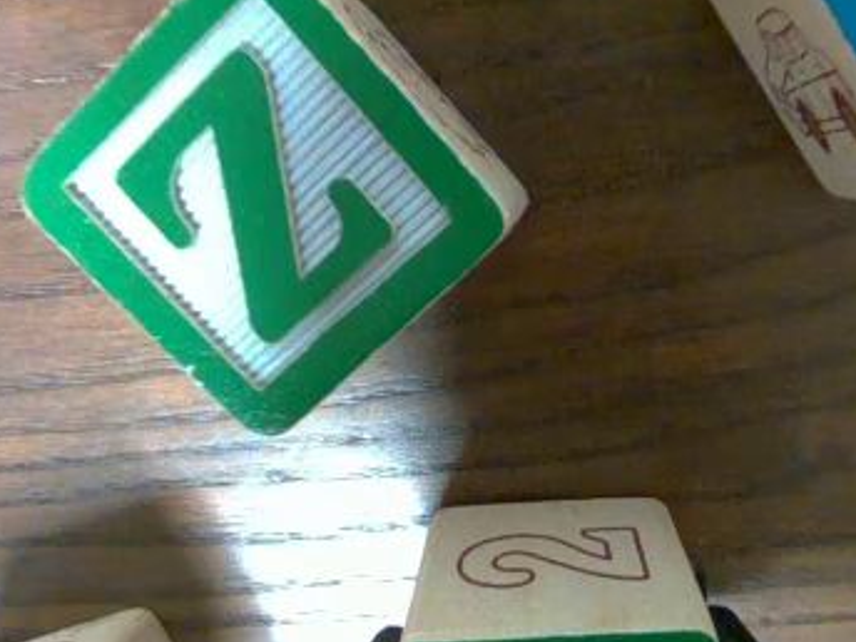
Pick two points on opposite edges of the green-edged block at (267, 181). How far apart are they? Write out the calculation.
Real size ≈ 2.9 cm
Edges: (133, 47), (408, 322)
Size in the image = √((408 - 133)² + (322 - 47)²) = 389 px
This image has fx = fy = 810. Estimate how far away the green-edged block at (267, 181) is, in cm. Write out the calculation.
Distance = focal length · real size / size in the image = 810 · 2.9 / 389 = 6.0 cm
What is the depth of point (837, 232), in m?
0.09
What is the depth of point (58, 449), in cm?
10.4
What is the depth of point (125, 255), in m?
0.07
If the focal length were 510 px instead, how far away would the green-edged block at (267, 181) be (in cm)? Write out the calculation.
Distance = focal length · real size / size in the image = 510 · 2.9 / 389 = 3.8 cm
